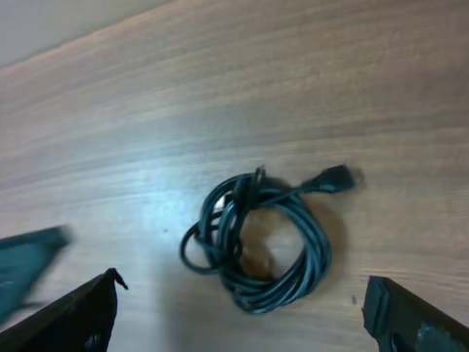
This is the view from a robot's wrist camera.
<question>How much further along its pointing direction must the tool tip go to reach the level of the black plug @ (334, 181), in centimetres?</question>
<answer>roughly 17.5 cm</answer>
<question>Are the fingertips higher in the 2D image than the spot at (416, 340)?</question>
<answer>yes</answer>
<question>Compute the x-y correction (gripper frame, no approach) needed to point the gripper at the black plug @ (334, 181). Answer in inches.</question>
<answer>3.0 in right, 1.8 in down</answer>
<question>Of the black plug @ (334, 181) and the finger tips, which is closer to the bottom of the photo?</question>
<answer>the finger tips</answer>
